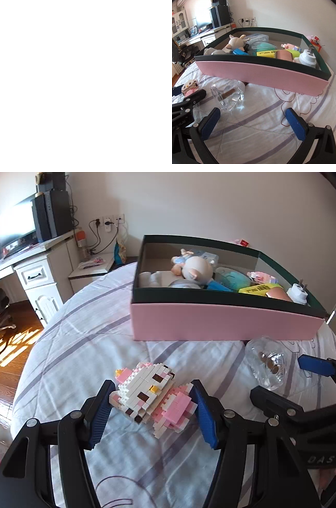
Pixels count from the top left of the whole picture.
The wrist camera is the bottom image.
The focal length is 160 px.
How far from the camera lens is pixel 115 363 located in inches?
5.25

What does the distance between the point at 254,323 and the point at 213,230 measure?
4.242 feet

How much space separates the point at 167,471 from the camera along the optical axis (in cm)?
7.9

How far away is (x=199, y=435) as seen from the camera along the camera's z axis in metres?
0.099

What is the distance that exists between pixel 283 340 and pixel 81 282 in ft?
3.642

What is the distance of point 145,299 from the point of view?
125 mm

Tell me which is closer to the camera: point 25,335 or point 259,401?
point 259,401

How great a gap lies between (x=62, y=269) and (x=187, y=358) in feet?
3.421

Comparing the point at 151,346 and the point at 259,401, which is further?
the point at 151,346

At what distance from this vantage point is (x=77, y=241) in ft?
2.906

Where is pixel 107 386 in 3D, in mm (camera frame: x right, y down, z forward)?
(-42, 33, 102)

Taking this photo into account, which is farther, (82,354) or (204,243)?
(204,243)

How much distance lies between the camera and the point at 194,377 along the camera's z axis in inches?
5.22

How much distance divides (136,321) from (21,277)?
1075mm

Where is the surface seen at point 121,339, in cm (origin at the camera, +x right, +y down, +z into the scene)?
(-4.6, -0.1, 15.3)

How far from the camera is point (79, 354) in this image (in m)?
0.135

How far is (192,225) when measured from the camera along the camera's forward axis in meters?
1.019
